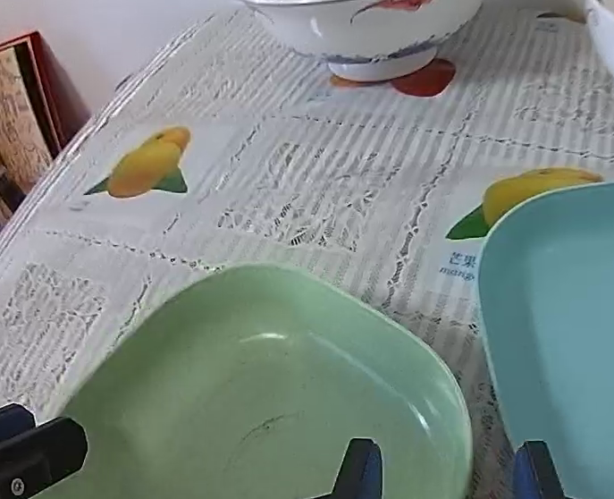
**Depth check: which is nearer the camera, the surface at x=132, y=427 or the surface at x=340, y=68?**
the surface at x=132, y=427

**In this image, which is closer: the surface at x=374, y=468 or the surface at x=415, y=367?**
the surface at x=374, y=468

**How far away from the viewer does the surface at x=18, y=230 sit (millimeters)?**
355mm

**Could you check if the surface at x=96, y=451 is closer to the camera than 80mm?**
no

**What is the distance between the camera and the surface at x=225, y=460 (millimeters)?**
194mm

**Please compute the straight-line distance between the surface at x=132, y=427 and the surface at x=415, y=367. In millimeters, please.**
112mm

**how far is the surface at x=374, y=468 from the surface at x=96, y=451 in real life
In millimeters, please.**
125mm

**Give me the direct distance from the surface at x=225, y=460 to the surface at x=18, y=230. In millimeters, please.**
257mm

